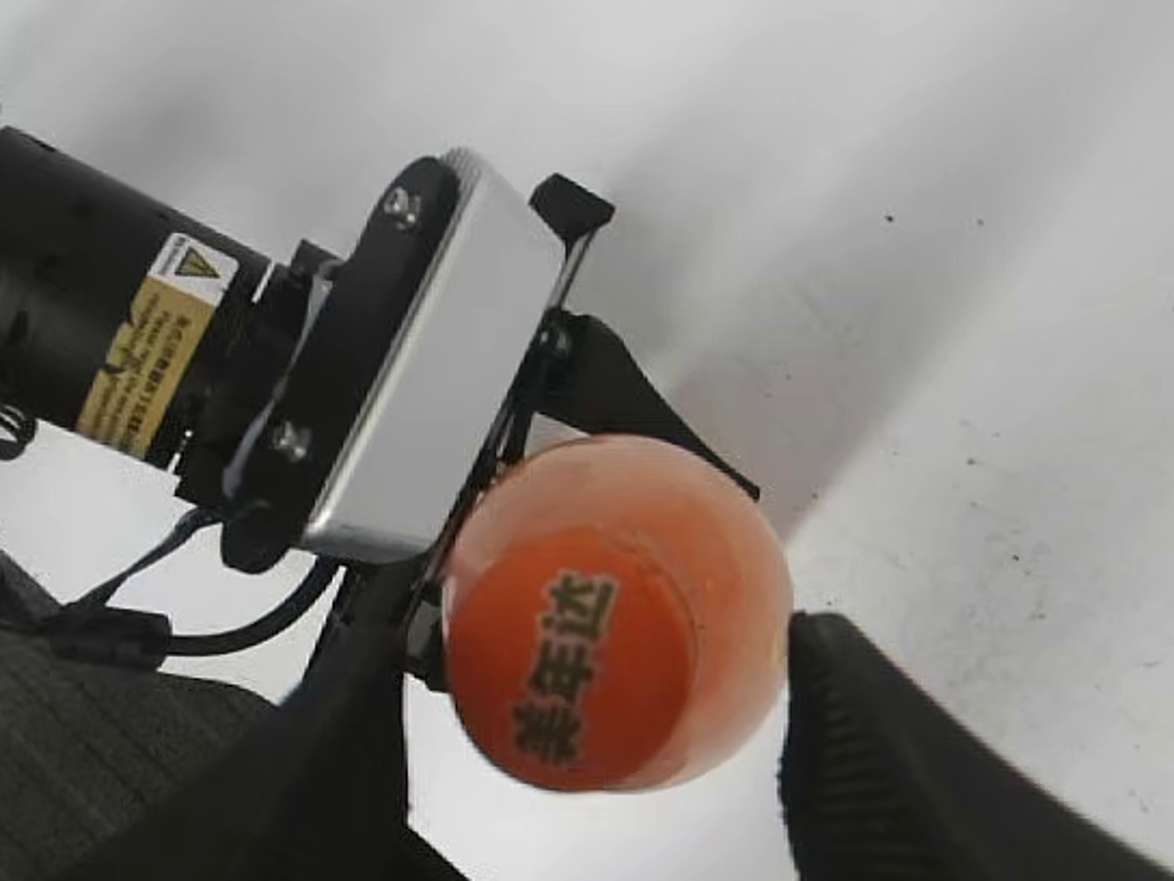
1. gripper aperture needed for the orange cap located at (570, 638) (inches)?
I'd say 1.1in.
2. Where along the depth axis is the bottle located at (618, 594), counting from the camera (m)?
Maybe 0.118m.
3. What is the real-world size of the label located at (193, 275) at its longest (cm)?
close to 4.9cm
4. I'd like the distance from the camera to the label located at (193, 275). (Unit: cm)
I'd estimate 22.7cm.
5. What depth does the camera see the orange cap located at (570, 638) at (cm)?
Looks like 11.8cm.
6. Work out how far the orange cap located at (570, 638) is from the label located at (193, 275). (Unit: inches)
About 6.0in.
